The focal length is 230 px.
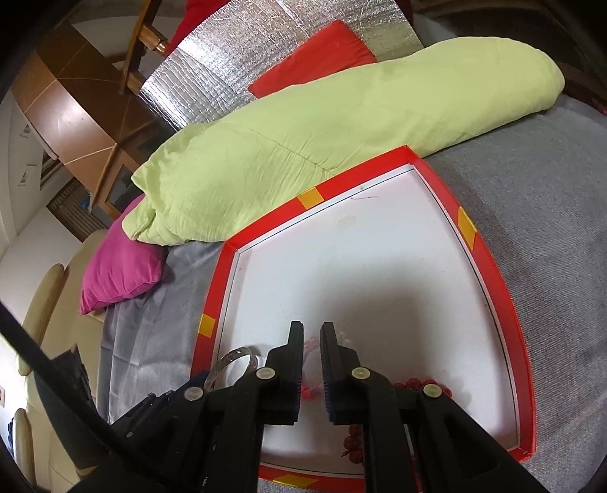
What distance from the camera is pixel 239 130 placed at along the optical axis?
271 mm

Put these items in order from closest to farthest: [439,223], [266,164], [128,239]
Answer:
[439,223] < [266,164] < [128,239]

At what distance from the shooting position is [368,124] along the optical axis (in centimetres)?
22.4

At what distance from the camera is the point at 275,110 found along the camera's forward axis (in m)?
0.25

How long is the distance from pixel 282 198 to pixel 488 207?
0.824 feet

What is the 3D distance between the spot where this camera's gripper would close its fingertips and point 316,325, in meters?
0.05

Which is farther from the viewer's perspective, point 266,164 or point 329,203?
point 266,164

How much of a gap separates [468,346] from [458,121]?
23.1 centimetres

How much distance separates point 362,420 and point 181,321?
363 mm

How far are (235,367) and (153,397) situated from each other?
9.4cm

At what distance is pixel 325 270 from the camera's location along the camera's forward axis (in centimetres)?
20.9

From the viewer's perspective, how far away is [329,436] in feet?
0.40

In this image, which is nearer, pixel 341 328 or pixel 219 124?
pixel 341 328

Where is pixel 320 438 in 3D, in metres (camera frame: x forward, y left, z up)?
(0.124, -0.009, -0.114)

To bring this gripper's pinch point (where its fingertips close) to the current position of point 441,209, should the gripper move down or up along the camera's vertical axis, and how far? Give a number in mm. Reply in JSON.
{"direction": "up", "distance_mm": 85}

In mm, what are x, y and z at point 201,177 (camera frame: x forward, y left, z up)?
(305, 159, 135)

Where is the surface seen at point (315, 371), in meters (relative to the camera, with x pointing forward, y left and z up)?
(0.158, -0.006, -0.076)

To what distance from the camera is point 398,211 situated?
197mm

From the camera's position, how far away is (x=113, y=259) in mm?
468

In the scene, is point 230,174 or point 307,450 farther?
point 230,174

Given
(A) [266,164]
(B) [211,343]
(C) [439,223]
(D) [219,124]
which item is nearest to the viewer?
(C) [439,223]

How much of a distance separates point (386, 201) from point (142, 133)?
1011 mm

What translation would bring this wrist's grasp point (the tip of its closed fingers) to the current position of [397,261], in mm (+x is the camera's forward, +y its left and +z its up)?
(40, -68, 41)

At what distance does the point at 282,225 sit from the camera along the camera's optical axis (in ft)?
0.95

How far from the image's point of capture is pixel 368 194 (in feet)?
0.77

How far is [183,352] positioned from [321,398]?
0.787ft

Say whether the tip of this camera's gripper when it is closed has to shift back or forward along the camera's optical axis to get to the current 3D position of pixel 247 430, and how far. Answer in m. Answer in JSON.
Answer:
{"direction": "back", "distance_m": 0.077}
